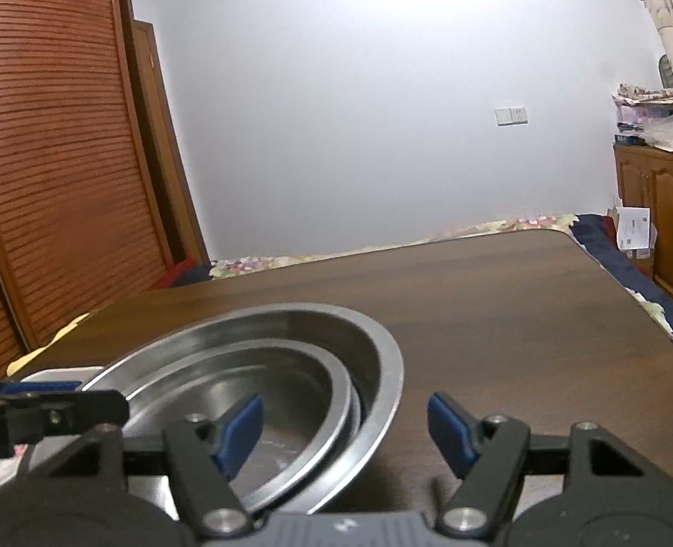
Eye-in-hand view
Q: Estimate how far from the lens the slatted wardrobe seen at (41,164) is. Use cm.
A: about 93.3 centimeters
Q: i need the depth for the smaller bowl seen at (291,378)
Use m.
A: about 0.185 meters
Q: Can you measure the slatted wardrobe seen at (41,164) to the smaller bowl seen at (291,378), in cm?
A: about 118.5 centimeters
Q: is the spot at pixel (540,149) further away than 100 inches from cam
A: no
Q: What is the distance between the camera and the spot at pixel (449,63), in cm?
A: about 193.1 centimeters
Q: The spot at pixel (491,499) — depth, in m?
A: about 0.057 meters
